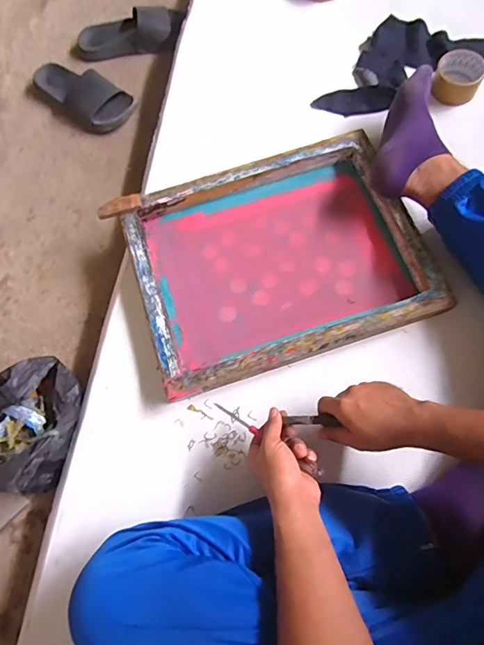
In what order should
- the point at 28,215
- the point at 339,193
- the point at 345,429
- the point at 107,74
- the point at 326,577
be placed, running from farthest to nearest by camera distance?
the point at 107,74 > the point at 28,215 > the point at 339,193 > the point at 345,429 > the point at 326,577

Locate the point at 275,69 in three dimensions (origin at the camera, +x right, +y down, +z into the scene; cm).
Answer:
(7.0, -52.4, 85.9)

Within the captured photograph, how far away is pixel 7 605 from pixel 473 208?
91.5 cm

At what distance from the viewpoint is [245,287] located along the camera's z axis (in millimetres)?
700

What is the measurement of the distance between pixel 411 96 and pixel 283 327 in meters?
0.413

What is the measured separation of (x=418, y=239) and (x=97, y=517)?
0.642 meters

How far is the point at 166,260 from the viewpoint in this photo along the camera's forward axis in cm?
71.8

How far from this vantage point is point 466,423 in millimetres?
445

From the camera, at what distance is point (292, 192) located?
2.407 ft

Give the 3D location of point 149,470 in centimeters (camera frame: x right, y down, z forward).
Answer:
(-13.9, 22.1, 62.1)

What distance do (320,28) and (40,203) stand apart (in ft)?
2.295

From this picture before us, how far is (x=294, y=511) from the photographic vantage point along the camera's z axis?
466 millimetres

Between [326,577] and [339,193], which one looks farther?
[339,193]

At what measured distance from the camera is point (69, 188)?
88.1 centimetres

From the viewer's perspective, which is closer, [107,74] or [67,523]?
[67,523]

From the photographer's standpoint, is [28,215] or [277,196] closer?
[277,196]

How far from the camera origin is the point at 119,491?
61.1 cm

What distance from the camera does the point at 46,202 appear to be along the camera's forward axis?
2.860ft

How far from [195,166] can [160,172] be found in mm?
69

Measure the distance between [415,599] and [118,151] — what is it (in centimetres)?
92.4

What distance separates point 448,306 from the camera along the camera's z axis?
61.6 cm

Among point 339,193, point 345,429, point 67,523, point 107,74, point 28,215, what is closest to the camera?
point 345,429

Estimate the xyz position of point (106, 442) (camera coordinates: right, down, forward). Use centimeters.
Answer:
(-21.0, 18.5, 64.1)
